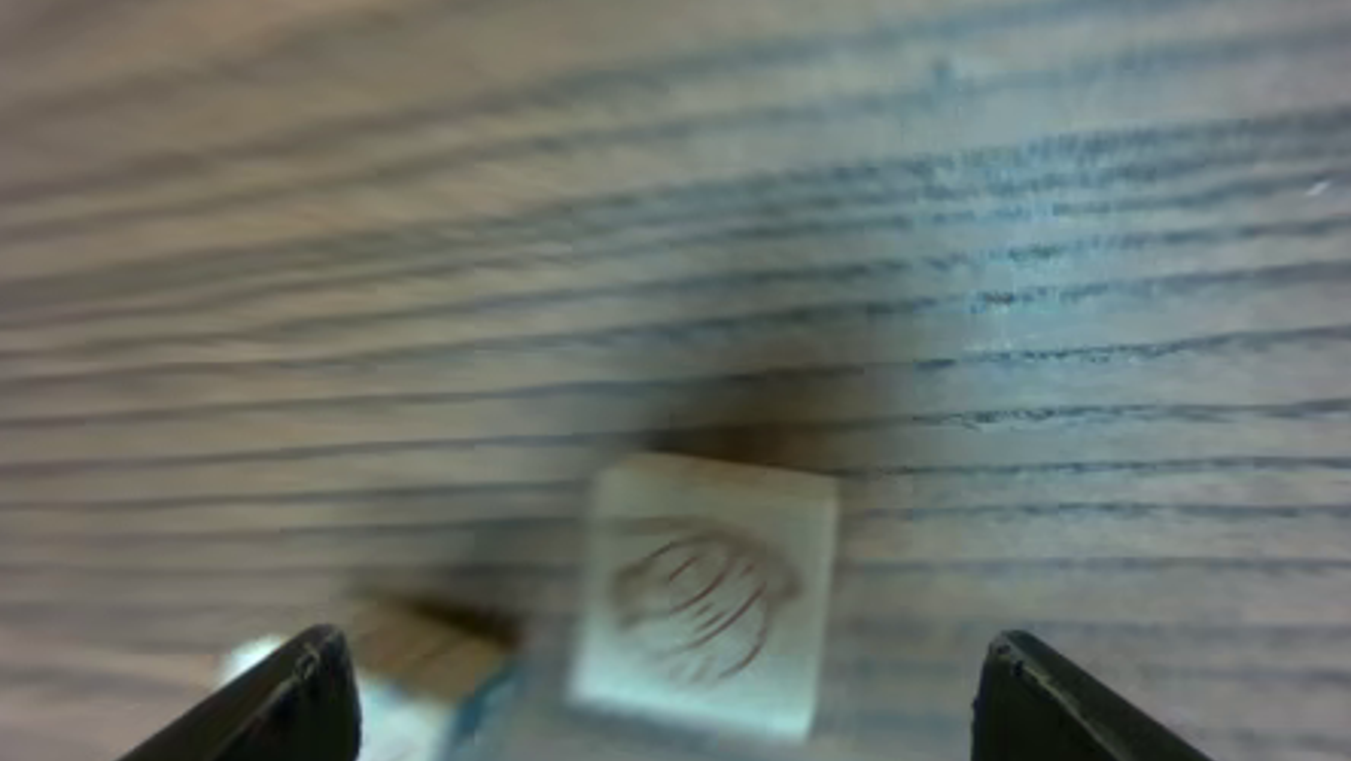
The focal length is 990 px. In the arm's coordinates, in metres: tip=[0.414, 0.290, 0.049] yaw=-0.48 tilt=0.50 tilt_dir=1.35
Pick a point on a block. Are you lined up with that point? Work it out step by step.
Block: pixel (713, 534)
Spot straight below the gripper: (713, 571)
Offset right in the image ≈ 0.000 m
Offset up in the image ≈ 0.006 m
Image right, in the arm's axes = (cos(yaw), sin(yaw)) = (cos(-0.48), sin(-0.48)) = (0.887, -0.462)
Image up, in the arm's axes = (-sin(yaw), cos(yaw)) = (0.462, 0.887)
Move = offset right * image right + offset up * image up = 0.000 * (0.887, -0.462) + 0.006 * (0.462, 0.887) = (0.003, 0.005) m
New position = tip + move = (0.414, 0.290) + (0.003, 0.005) = (0.417, 0.295) m
Distance to move = sqrt(0.003^2 + 0.005^2) = 0.006 m
Lined up (within 0.02 m)? 0.006 < 0.02, so yes
